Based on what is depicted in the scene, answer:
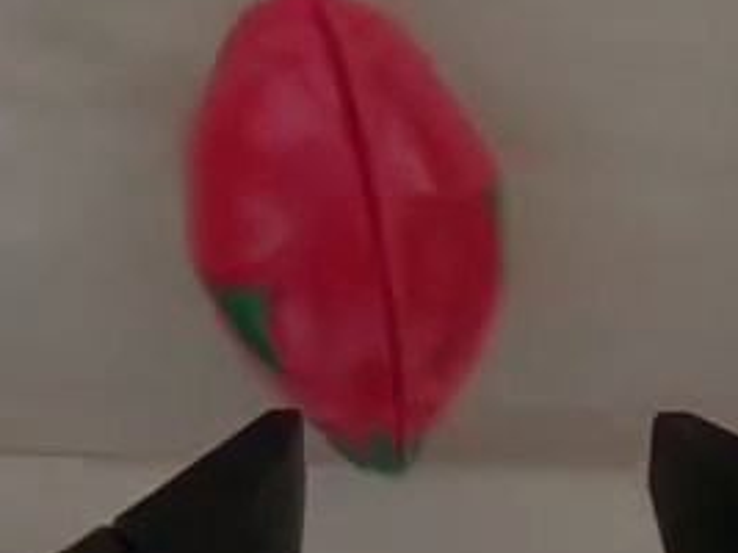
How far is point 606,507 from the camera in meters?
0.189

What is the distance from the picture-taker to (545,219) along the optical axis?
0.559 ft

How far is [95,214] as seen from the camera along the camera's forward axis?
16.6 centimetres

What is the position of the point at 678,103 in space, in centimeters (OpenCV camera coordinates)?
(5.8, -3.2, 16.6)

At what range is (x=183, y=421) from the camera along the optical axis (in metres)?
0.178

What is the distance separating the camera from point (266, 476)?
0.086 m

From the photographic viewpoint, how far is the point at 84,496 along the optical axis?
0.181m

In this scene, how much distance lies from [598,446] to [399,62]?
0.321 ft

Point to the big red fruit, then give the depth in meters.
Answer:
(344, 214), 0.120 meters

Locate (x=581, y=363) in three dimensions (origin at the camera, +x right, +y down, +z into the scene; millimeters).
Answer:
(43, 18, 179)

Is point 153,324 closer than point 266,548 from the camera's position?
No

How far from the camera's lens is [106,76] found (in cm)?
15.9

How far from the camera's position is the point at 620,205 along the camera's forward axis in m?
0.171

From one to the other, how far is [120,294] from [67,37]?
0.153 ft

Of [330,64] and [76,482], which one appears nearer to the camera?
[330,64]

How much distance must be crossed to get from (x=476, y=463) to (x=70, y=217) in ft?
0.306

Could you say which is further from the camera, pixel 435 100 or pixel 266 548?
pixel 435 100

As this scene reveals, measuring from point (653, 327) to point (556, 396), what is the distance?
0.024m
